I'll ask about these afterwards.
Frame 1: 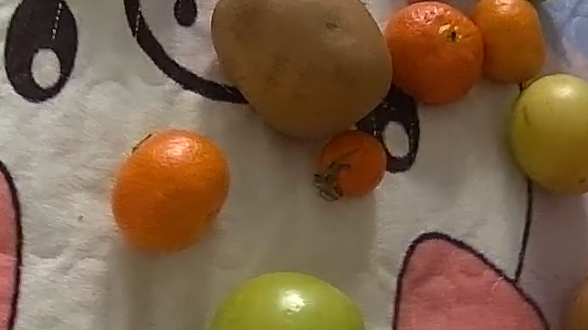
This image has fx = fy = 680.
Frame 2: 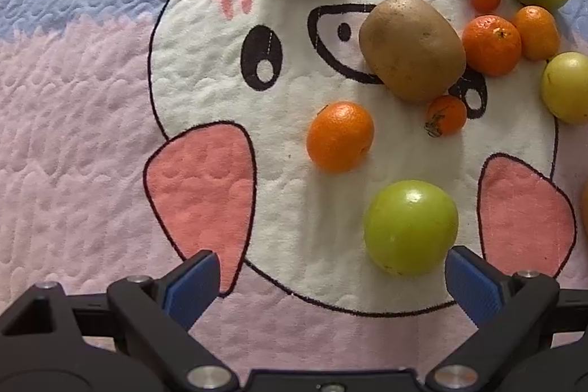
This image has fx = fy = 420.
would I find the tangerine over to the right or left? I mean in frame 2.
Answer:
right
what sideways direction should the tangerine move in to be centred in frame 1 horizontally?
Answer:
right
